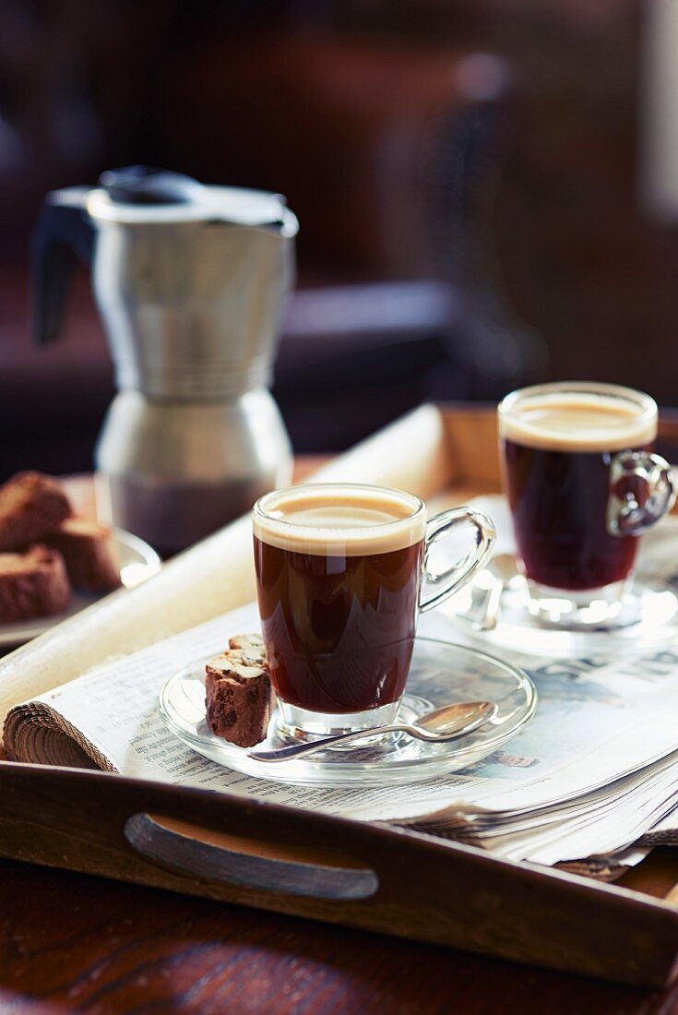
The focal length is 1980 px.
Prompt: Measure the width of the glass coffee cup seen at [350, 596] from the image. Use a full sentence.
Response: To grasp the glass coffee cup seen at [350, 596], the gripper must open about 2.4 in.

Prompt: Measure the width of the biscotti piece seen at [238, 698] from the image. Use a full sentence.
Response: To grasp the biscotti piece seen at [238, 698], the gripper must open about 0.9 in.

Prompt: Does the tray handle seen at [244, 864] or the stovetop espresso maker sit farther from the camera? Use a full sentence.
Response: From the camera's viewpoint, the farther of the tray handle seen at [244, 864] and the stovetop espresso maker is the stovetop espresso maker.

Prompt: Estimate the distance from the camera to the metal teaspoon. Use a full sentence.
Response: The metal teaspoon sits 27.2 in from the camera.

Prompt: what is distance of the glass coffee cup seen at [350, 596] to the camera
Use a full sentence.
Response: The distance between the camera and the glass coffee cup seen at [350, 596] comes out to 27.8 in.

Prompt: How long is the tray handle seen at [244, 864] physically? Use a full sentence.
Response: The maximum extent of the tray handle seen at [244, 864] is roughly 3.2 in.

Prompt: Quick one: the glass coffee cup seen at [350, 596] or the stovetop espresso maker, which is bigger? Use a full sentence.
Response: Of the glass coffee cup seen at [350, 596] and the stovetop espresso maker, the object with the longer maximum extent is the stovetop espresso maker.

